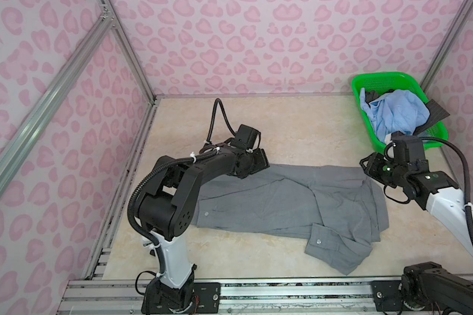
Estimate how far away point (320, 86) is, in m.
1.233
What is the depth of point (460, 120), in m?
1.030
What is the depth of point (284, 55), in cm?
111.7
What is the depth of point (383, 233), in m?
0.849
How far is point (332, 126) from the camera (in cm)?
112.0
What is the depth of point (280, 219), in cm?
86.6
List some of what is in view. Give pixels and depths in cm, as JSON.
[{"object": "black shirt in basket", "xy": [436, 113], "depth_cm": 100.9}]
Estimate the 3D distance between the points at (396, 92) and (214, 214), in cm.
78.0
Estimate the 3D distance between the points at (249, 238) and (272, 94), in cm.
62.8
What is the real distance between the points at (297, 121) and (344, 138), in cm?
19.6
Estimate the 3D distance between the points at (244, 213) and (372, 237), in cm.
38.9
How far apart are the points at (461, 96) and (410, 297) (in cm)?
71.3
